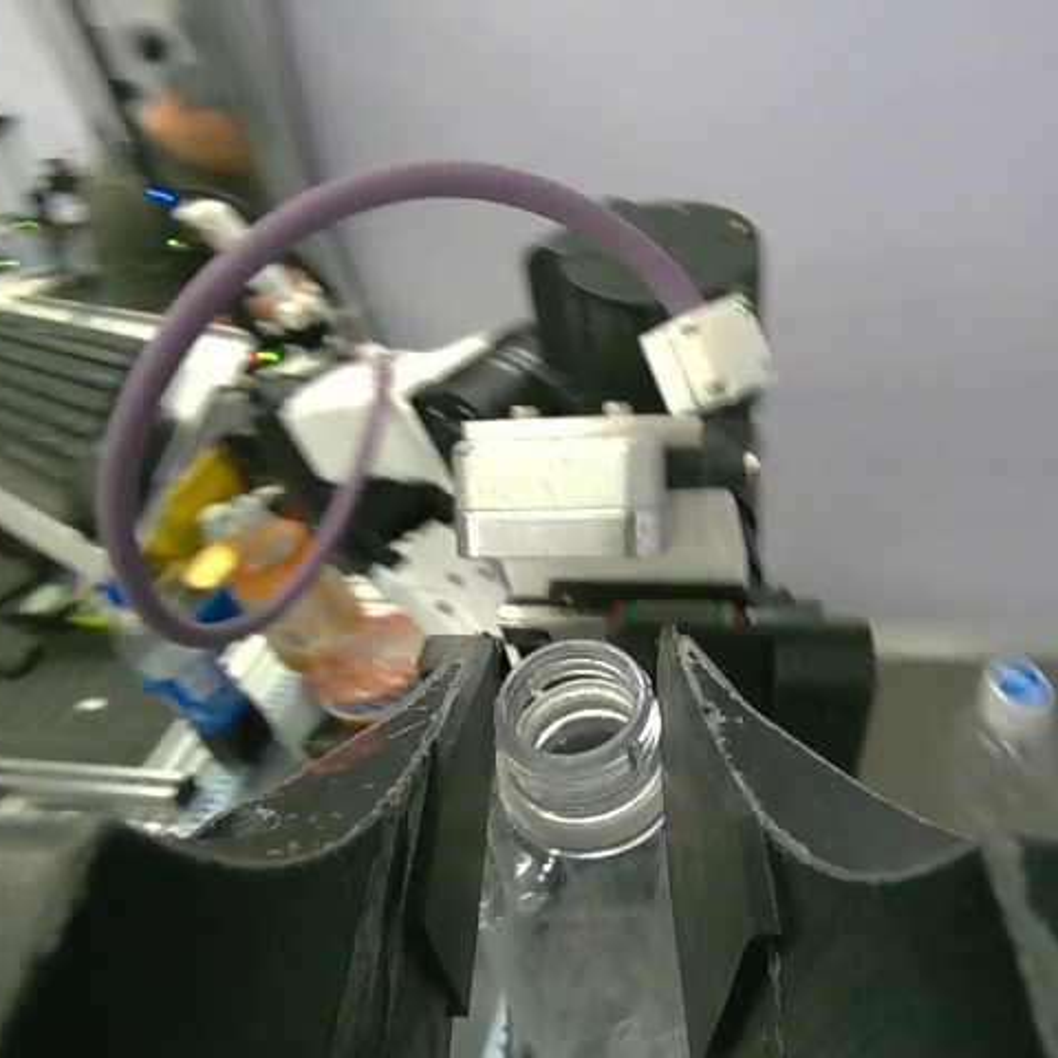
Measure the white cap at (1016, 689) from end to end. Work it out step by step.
Actual size ≈ 3.9 cm
Opposite edges: (1016, 660), (1016, 732)
Apparent size = 732 − 660 = 72 px
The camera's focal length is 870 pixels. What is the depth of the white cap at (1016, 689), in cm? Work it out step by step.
Depth = focal length × actual size / apparent size = 870 × 3.9 / 72 = 47.1 cm
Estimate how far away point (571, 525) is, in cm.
16.3
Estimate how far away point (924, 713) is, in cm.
70.7
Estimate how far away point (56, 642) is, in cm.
247.1
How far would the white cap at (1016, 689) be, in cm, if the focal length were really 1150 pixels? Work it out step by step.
Depth = focal length × actual size / apparent size = 1150 × 3.9 / 72 = 62.3 cm
